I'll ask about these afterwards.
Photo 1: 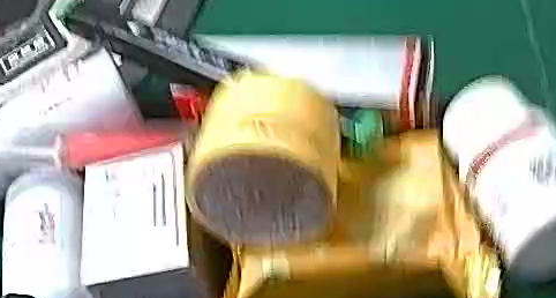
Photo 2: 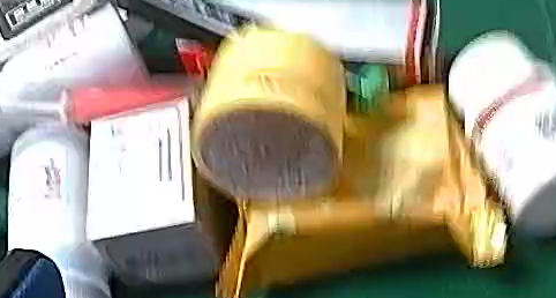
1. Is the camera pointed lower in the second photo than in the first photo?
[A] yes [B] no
A
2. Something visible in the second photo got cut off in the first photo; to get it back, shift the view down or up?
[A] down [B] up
A
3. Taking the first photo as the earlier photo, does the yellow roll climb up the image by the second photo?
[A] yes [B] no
A
